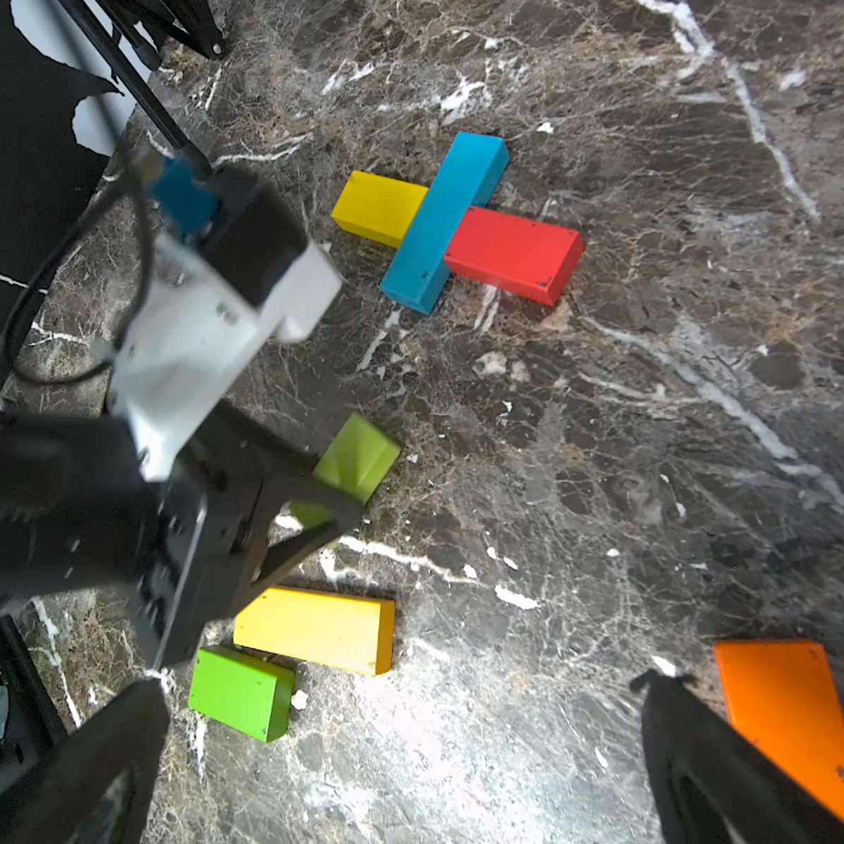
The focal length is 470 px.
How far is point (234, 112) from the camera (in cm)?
39.7
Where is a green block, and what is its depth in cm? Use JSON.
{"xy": [243, 687], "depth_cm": 24.6}
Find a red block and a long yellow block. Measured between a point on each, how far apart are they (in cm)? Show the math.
Red block: pixel (515, 253), depth ≈ 22.4 cm
Long yellow block: pixel (337, 631), depth ≈ 22.6 cm
Offset in the image plane ≈ 18.8 cm
Depth offset = 22.6 - 22.4 = 0.2 cm
Total distance = √(offset in the image plane² + depth offset²) = √(18.8² + 0.2²) = 18.8 cm
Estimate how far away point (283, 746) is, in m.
0.244
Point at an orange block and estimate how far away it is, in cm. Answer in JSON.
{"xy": [787, 716], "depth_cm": 14.5}
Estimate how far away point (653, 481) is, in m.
0.189
